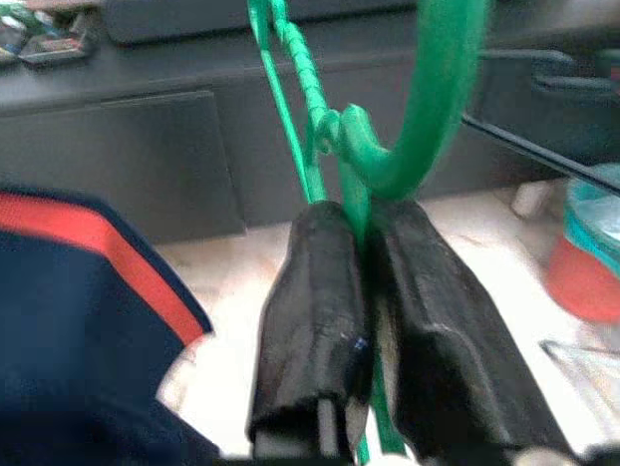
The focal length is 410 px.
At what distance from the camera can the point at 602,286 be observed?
2.631 feet

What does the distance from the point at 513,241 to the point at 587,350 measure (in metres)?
0.330

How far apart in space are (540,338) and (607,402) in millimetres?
160

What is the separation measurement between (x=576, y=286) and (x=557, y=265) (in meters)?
0.077

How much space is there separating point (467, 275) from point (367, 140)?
0.028m

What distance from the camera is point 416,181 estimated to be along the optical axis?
0.061m

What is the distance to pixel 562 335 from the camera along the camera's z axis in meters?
0.914

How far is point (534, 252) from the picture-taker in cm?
108.3

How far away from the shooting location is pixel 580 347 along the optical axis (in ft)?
2.926

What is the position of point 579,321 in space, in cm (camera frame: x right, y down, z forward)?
(61.1, 20.1, 91.1)

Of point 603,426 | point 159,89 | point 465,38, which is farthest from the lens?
point 603,426

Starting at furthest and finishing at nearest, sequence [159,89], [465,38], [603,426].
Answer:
[603,426] → [159,89] → [465,38]

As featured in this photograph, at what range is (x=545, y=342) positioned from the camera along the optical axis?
900 millimetres

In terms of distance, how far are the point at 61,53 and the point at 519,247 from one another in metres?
1.131

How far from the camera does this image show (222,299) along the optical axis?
1.034 metres

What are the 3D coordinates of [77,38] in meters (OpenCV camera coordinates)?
(-0.411, -0.343, 0.702)

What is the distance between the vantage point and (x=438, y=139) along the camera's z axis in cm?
5.7

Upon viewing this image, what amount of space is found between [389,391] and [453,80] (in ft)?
0.158

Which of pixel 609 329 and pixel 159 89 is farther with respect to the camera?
pixel 609 329

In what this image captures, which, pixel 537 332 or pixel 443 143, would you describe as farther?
pixel 537 332

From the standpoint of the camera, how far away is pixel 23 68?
669mm

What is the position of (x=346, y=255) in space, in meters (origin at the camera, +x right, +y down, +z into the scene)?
(0.006, 0.004, 0.067)

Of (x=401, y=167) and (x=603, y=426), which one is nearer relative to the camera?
(x=401, y=167)
